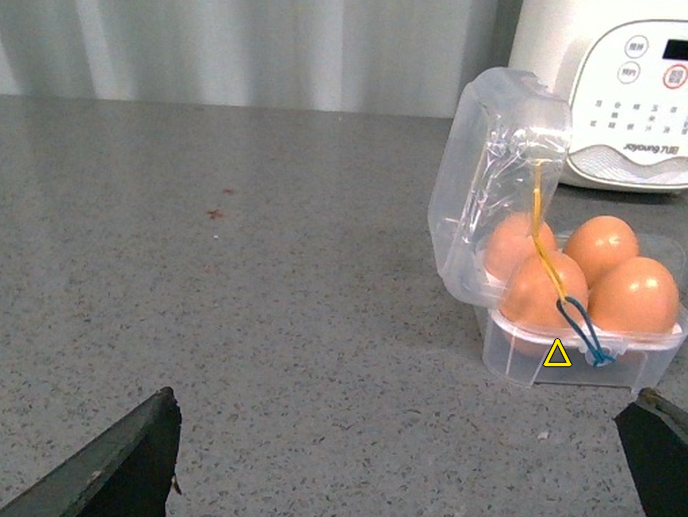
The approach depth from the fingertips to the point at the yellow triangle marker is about 5.2 inches.
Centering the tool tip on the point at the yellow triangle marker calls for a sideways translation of 3.5 inches right.
